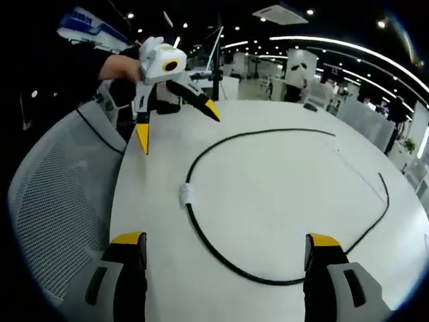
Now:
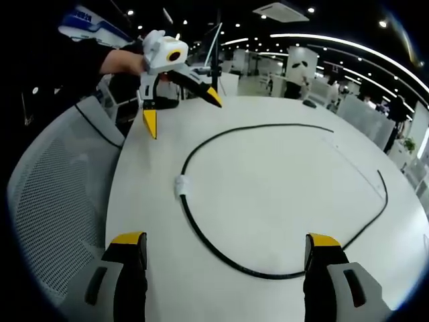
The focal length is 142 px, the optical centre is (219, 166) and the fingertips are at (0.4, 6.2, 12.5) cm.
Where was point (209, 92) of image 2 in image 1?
[207, 104]
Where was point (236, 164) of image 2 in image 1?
[240, 170]
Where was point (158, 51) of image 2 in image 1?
[154, 60]
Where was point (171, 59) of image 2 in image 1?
[167, 69]
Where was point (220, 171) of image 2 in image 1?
[224, 178]
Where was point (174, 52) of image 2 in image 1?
[171, 62]
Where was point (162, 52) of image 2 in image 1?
[158, 61]
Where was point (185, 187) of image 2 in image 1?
[190, 195]
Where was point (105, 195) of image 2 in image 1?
[108, 202]
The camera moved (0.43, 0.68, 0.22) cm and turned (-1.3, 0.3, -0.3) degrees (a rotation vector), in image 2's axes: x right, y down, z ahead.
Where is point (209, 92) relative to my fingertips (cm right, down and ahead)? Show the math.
In image 1: (207, 104)
Lens distortion: small
Corrected for the turn = (207, 104) rotated by (1.3, -0.3, 0.3) degrees = (206, 100)
Disparity in y = 100 - 92 = 8 px, too small to triangulate
Estimated depth ≈ 26.7 cm
Right of the camera ≈ -2.1 cm
Down from the camera ≈ -15.5 cm
Offset = (right, down, depth) - fingertips = (-2.1, -15.5, 26.7) - (0.4, 6.2, 12.5) = (-2.5, -21.7, 14.2) cm
Between the fingers? no
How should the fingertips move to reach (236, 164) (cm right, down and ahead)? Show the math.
In image 1: (240, 170)
Lens distortion: small
Corrected for the turn = (240, 170) rotated by (1.3, -0.3, 0.3) degrees = (239, 167)
Disparity in x = 239 - 236 = 3 px, too small to triangulate
Estimated depth ≈ 25.5 cm
Right of the camera = (x - centre x) · depth / focal length = (236 - 219) · 25.5 / 142 = 3.1 cm
Down from the camera = (y - centre y) · depth / focal length = (164 - 166) · 25.5 / 142 = -0.4 cm
Offset = (right, down, depth) - fingertips = (3.1, -0.4, 25.5) - (0.4, 6.2, 12.5) = (2.7, -6.6, 13.0) cm
Between the fingers? no
